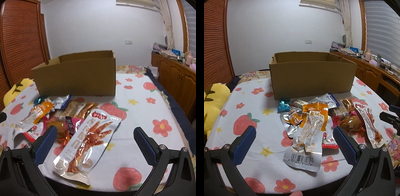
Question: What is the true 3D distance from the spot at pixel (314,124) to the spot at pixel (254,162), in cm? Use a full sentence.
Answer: The spot at pixel (314,124) and the spot at pixel (254,162) are 14.8 cm apart.

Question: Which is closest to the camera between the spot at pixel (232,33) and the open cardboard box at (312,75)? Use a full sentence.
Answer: Out of the spot at pixel (232,33) and the open cardboard box at (312,75), closest to the camera is the open cardboard box at (312,75).

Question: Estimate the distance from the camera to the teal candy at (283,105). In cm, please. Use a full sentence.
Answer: From the lens, the teal candy at (283,105) is about 25.3 cm away.

